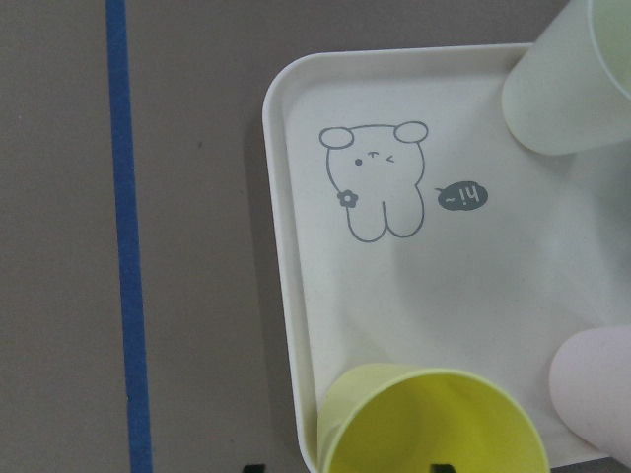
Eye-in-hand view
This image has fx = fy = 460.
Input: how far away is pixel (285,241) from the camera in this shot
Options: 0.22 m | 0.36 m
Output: 0.22 m
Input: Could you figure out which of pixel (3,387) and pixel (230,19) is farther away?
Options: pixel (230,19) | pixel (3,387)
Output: pixel (230,19)
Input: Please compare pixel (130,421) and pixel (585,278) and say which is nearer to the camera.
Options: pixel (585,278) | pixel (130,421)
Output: pixel (130,421)
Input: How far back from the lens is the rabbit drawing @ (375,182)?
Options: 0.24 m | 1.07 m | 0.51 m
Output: 0.24 m
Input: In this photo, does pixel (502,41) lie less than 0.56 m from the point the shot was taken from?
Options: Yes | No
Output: Yes
